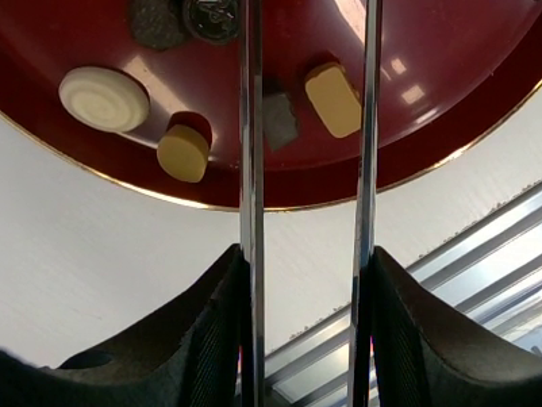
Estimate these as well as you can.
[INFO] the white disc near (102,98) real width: 4 cm.
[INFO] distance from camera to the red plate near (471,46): 25 cm.
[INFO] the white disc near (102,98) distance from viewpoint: 23 cm.
